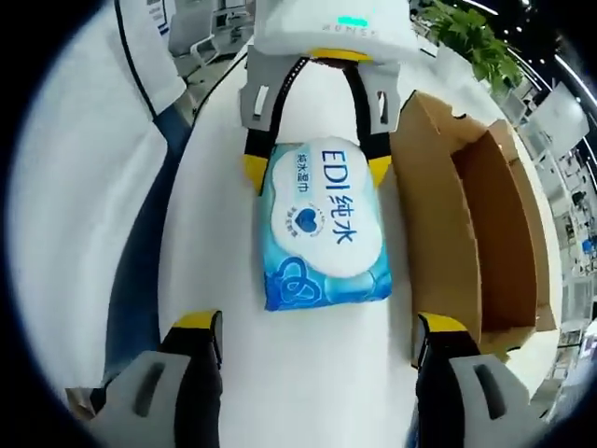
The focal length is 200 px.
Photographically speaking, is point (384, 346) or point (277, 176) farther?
point (384, 346)

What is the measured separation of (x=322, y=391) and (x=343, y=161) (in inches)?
8.20

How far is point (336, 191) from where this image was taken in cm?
13.1

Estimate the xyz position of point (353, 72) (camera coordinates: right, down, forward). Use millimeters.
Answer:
(28, -109, 104)

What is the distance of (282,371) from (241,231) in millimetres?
139

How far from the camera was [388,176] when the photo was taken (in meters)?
0.224

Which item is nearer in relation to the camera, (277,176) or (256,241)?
(277,176)

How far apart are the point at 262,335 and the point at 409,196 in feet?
0.671

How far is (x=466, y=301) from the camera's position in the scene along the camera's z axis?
4.07 inches

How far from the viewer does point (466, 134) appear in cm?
19.6

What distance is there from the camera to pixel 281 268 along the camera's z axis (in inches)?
4.72

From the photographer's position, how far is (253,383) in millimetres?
137

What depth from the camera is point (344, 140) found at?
5.87 inches

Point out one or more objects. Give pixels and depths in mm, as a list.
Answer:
- pack [322, 225]: 124 mm

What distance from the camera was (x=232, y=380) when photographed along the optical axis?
134 millimetres

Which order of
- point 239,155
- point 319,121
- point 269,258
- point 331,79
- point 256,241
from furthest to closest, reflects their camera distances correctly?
point 331,79 → point 319,121 → point 239,155 → point 256,241 → point 269,258

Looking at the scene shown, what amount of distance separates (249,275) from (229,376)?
0.106m

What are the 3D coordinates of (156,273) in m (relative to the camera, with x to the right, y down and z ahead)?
(-0.163, 0.048, 0.153)
